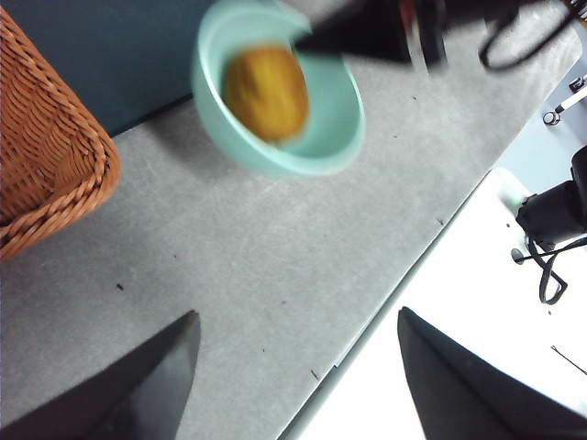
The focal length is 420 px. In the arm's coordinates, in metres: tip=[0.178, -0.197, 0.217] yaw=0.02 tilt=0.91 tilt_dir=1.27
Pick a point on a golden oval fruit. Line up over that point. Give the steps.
Golden oval fruit: pixel (267, 92)
Where the gripper would land: (194, 389)
Offset right in the picture ≈ 0.016 m
Offset up in the picture ≈ 0.194 m
Picture right, in the arm's axes = (cos(yaw), sin(yaw)) = (cos(0.02), sin(0.02)) = (1.000, 0.020)
Picture up, in the arm's axes = (-sin(yaw), cos(yaw)) = (-0.020, 1.000)
Move = offset right * picture right + offset up * picture up = 0.016 * (1.000, 0.020) + 0.194 * (-0.020, 1.000) = (0.012, 0.194) m
Target = tip + move = (0.178, -0.197) + (0.012, 0.194) = (0.190, -0.003) m
Distance to move = sqrt(0.012^2 + 0.194^2) = 0.194 m
Lined up to begin with (within 0.02 m)? 0.194 >= 0.02, so no
